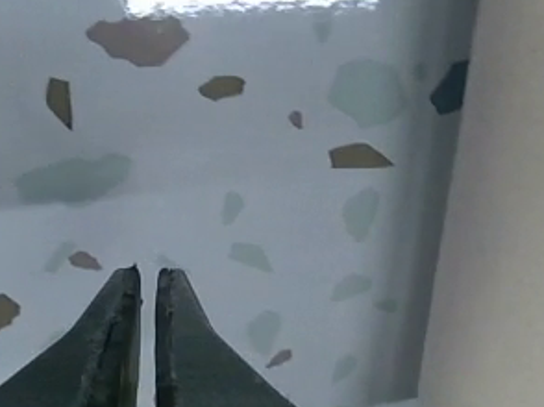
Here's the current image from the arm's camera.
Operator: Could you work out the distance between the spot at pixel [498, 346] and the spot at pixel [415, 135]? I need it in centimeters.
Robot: About 5.7cm apart.
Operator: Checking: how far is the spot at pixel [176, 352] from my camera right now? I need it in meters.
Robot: 0.099m.
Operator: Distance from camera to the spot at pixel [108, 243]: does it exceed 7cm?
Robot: Yes
